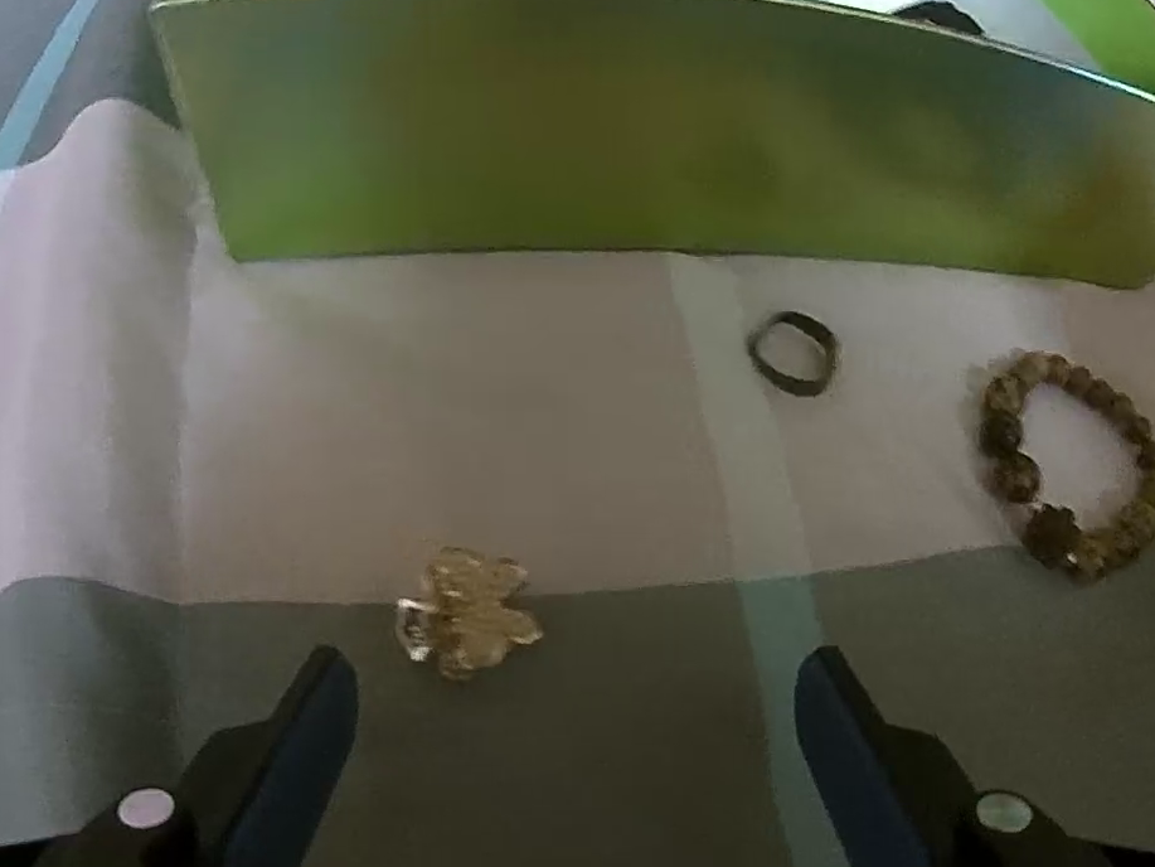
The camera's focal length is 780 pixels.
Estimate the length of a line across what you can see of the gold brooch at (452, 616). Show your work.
Real size ≈ 2.6 cm
Opposite edges: (403, 646), (527, 572)
Size in the image = √((527 - 403)² + (646 - 572)²) = 144 px
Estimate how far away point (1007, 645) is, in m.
0.144
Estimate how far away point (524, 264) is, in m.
0.174
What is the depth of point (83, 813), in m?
0.105
